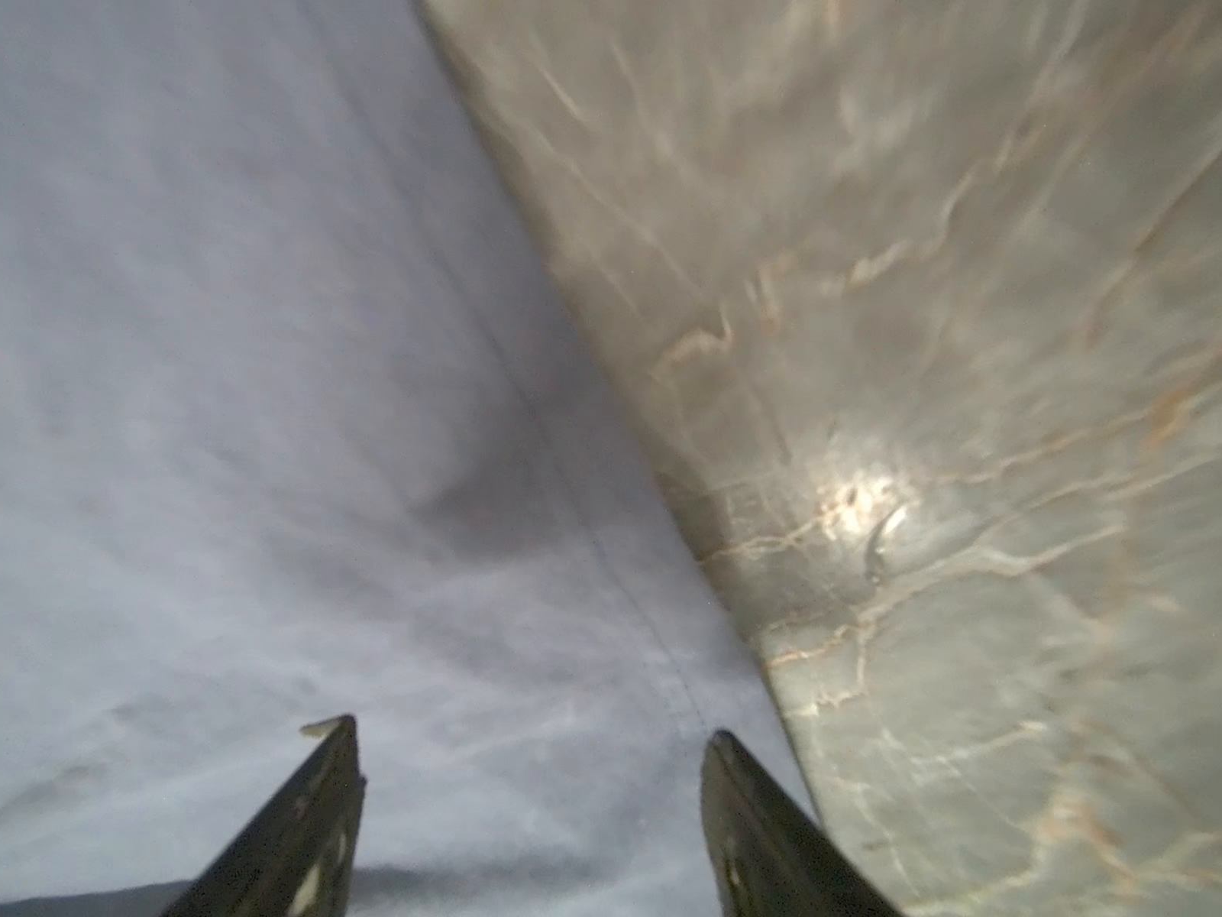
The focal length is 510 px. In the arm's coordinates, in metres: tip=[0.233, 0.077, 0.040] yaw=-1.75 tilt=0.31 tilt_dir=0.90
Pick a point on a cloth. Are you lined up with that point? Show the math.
Cloth: pixel (241, 479)
Where the gripper would land: (566, 636)
Error right in the picture ≈ -0.081 m
Error up in the picture ≈ 0.032 m
Picture right, in the arm's axes = (cos(yaw), sin(yaw)) = (cos(-1.75), sin(-1.75)) = (-0.178, -0.984)
Picture up, in the arm's axes = (-sin(yaw), cos(yaw)) = (0.984, -0.178)
Move = error right * picture right + error up * picture up = -0.081 * (-0.178, -0.984) + 0.032 * (0.984, -0.178) = (0.046, 0.074) m
Goal = tip + move = (0.233, 0.077) + (0.046, 0.074) = (0.279, 0.151) m
Length of the move = sqrt(0.046^2 + 0.074^2) = 0.087 m
Lined up (within 0.02 m)? 0.087 >= 0.02, so no
